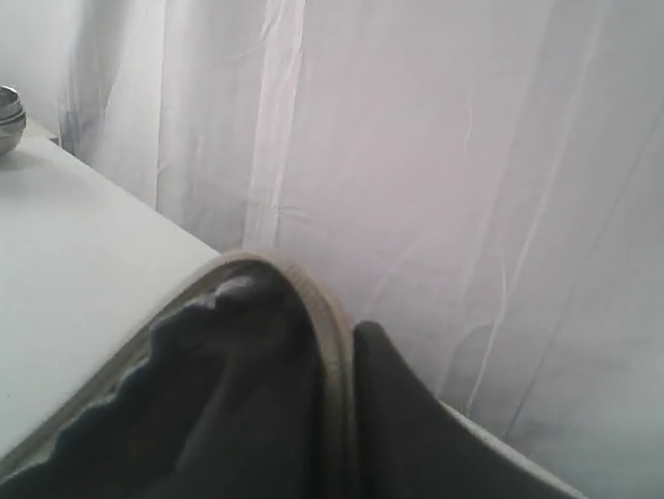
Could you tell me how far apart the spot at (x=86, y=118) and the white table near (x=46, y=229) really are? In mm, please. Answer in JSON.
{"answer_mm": 398}

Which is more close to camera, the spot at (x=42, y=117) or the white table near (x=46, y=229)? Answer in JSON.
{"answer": "white table near (x=46, y=229)"}

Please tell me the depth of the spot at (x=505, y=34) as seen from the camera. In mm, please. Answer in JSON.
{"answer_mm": 504}

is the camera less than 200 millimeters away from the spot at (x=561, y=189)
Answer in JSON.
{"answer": false}

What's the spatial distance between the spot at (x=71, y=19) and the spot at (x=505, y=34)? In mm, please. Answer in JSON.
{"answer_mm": 773}

